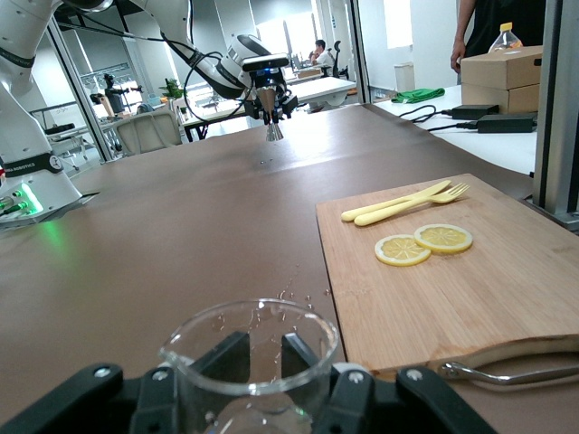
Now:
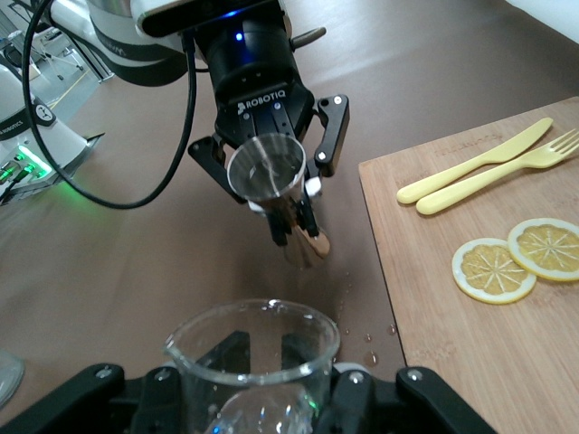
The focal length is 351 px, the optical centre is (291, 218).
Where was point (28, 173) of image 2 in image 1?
[19, 208]
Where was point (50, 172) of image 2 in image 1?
[40, 211]
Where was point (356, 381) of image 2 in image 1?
on the gripper
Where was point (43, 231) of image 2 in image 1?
[21, 250]
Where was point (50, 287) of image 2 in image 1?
[18, 285]
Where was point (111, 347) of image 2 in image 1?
[75, 318]
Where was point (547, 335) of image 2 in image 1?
[434, 278]
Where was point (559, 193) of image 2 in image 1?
[451, 214]
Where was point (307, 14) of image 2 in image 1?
[290, 133]
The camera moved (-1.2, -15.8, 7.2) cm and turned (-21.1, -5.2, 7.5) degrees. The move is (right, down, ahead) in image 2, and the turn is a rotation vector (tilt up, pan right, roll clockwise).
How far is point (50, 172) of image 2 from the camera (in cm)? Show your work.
In image 1: (40, 211)
Lens distortion: small
With the camera's turn undone = (40, 211) rotated by (21.1, 5.2, -7.5) degrees = (65, 112)
Disparity in y = 112 − 172 = -60 px
Pixels from centre = 112 − 218 = -106 px
Depth = (focal length × move down − pixels from centre × move ahead) ÷ disparity = (351 × (-15.8) − (-106) × 7.2) ÷ (-60) = (-5545.8 − (-763.2)) ÷ (-60) = -4782.6 ÷ (-60) = 79.7 cm
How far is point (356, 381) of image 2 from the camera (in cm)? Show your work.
In image 1: it moves with the camera, so can't triangulate
Depth ≈ 10.6 cm
